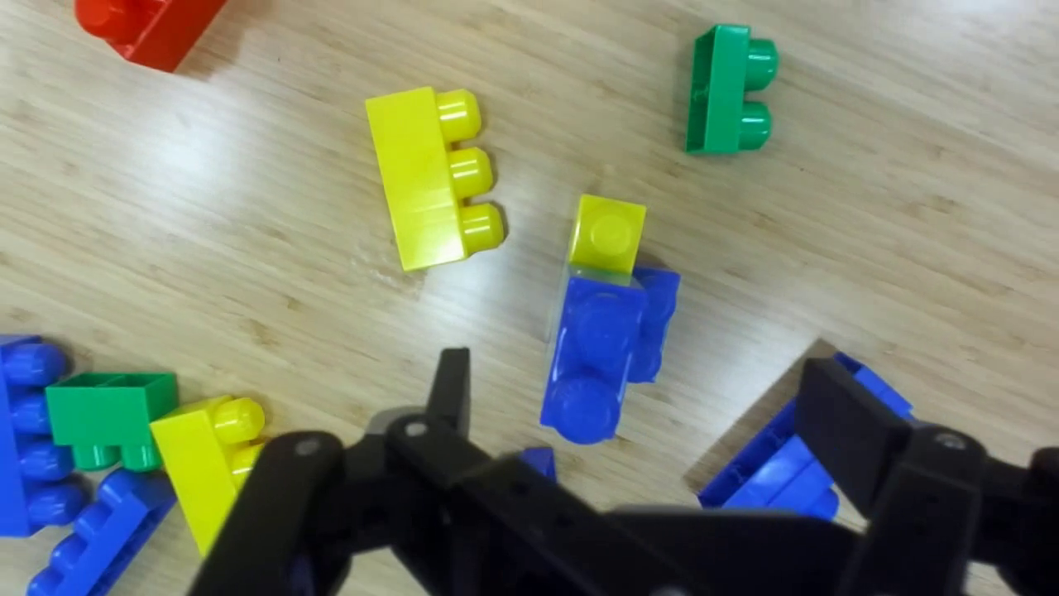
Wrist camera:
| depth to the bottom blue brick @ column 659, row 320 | 32.5 cm |
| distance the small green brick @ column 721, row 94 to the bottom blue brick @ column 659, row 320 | 12.1 cm |
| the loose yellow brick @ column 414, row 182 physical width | 6.1 cm |
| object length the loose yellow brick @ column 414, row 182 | 9.4 cm |
